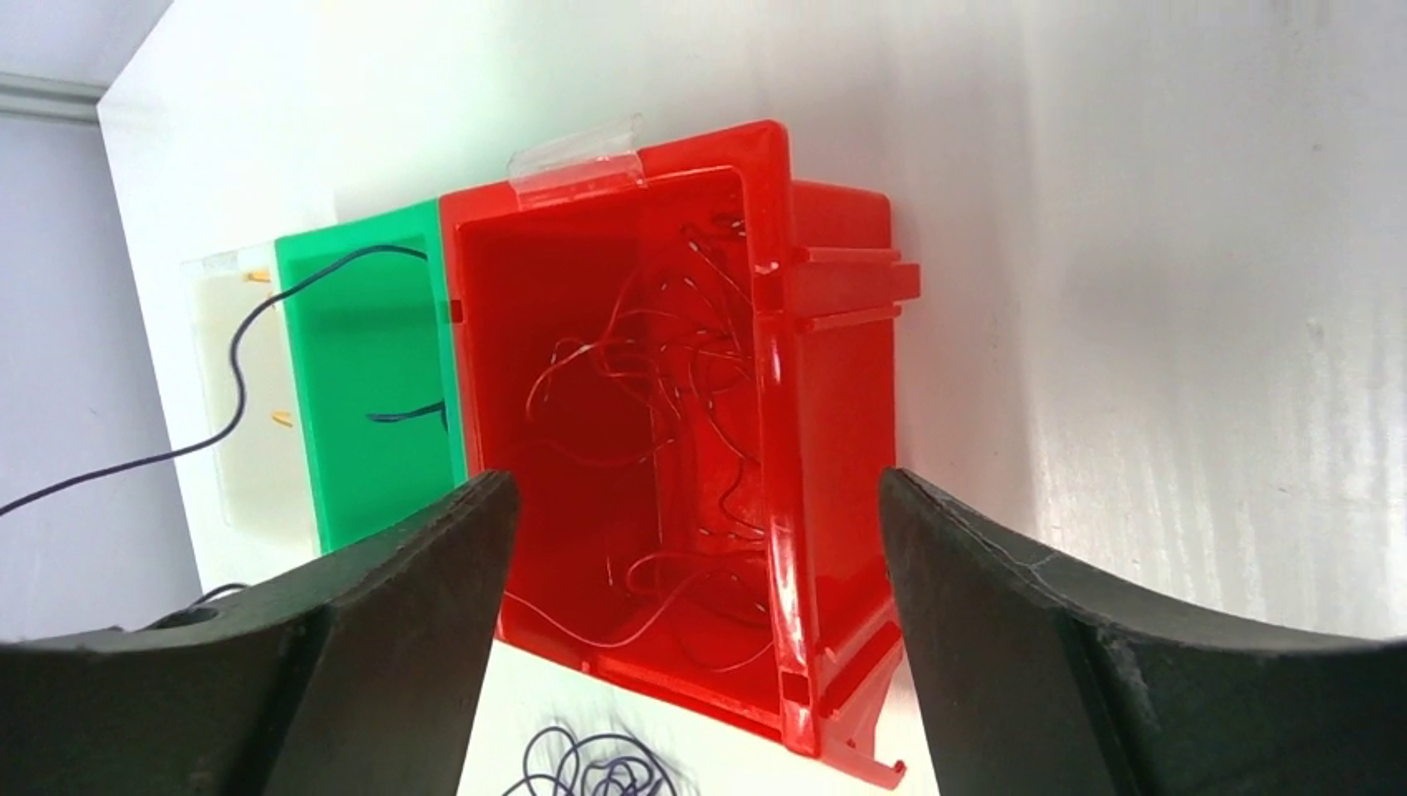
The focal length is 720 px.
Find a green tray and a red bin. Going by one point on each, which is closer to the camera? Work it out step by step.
Green tray: pixel (369, 315), depth ≈ 30.5 cm
Red bin: pixel (681, 289), depth ≈ 25.8 cm
Compare the depths: 25.8 < 30.5
Answer: red bin
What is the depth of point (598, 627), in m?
0.25
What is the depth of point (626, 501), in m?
0.27
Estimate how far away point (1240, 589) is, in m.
0.17
